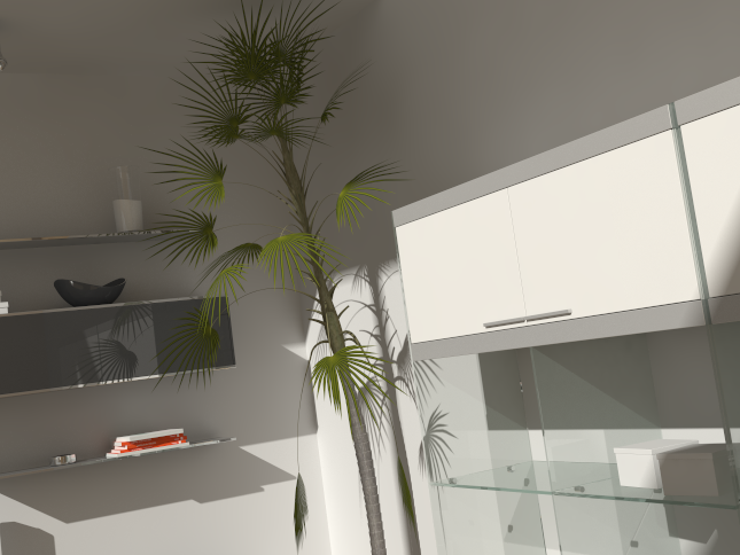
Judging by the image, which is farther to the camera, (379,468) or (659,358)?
(379,468)

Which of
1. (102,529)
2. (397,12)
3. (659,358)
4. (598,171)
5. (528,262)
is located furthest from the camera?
(102,529)

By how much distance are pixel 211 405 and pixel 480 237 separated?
211cm

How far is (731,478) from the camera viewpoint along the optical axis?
2.24m

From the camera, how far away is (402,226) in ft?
10.3

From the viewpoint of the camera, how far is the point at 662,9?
2663 millimetres

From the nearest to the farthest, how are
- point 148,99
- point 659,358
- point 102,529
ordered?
point 659,358 → point 102,529 → point 148,99

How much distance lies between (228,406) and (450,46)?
6.37 ft

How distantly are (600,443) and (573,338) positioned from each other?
1.23 feet

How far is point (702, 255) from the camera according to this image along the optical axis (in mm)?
2100

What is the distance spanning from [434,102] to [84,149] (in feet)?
5.40

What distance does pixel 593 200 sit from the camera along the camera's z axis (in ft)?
7.79

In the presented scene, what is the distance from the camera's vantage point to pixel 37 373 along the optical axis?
3898 mm

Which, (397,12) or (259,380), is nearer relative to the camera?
(397,12)

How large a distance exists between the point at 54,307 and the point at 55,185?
0.52 metres

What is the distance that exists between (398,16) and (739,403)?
223cm

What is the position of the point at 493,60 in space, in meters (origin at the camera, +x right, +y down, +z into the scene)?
(0.41, -0.72, 3.33)

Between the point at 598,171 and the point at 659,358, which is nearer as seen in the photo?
the point at 598,171

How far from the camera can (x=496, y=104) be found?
131 inches

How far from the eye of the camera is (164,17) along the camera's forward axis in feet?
12.7

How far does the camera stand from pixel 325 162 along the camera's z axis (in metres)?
4.45

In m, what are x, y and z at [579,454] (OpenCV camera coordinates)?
(0.55, 0.46, 2.65)

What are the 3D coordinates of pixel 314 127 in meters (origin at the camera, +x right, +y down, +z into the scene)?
(-0.24, -0.67, 4.51)
